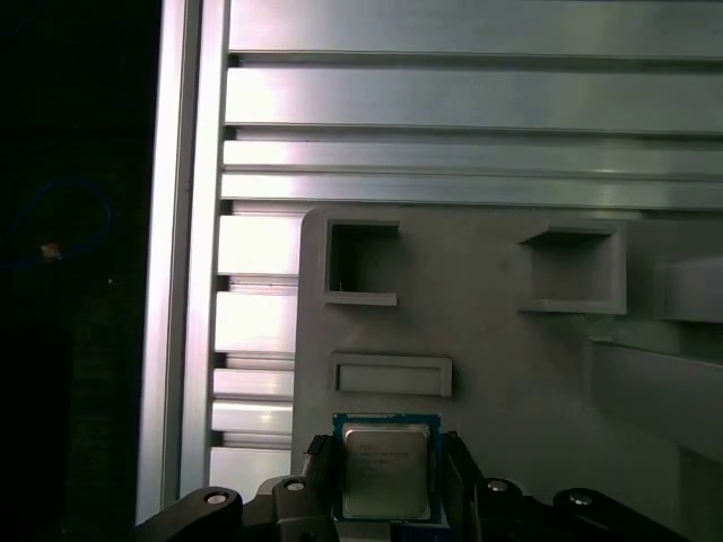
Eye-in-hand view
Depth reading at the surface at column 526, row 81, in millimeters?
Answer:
233
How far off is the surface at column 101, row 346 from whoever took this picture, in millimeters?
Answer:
1099
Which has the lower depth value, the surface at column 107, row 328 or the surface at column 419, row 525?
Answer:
surface at column 419, row 525
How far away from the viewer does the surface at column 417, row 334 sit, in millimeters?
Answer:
221
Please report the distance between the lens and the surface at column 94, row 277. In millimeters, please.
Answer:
1111
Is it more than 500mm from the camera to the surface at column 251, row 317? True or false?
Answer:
False.
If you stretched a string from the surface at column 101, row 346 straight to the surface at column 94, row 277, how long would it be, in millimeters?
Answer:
173
